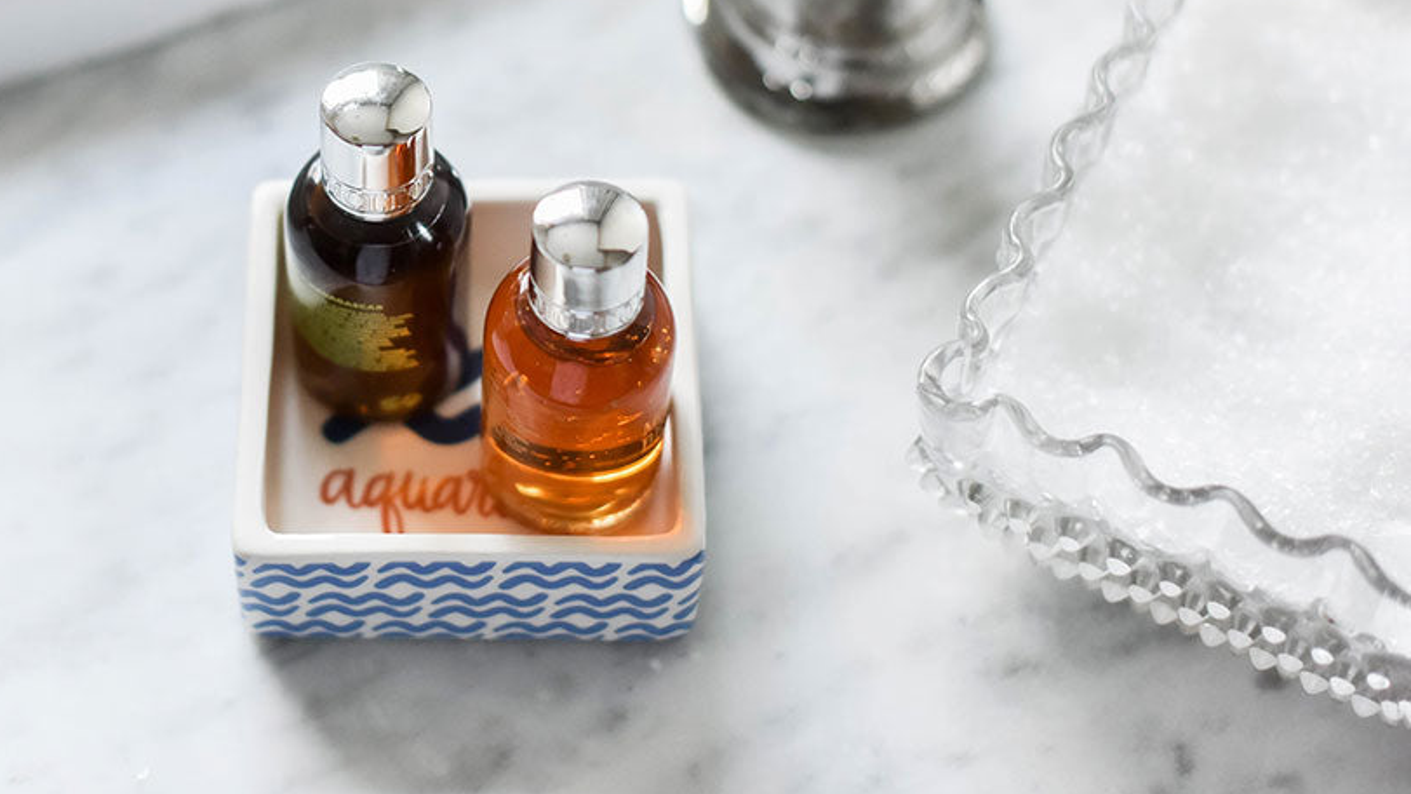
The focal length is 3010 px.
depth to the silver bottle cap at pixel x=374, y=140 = 0.515 meters
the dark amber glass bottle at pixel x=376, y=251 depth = 0.535 meters
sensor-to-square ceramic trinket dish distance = 0.552 meters
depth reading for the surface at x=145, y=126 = 0.624 meters
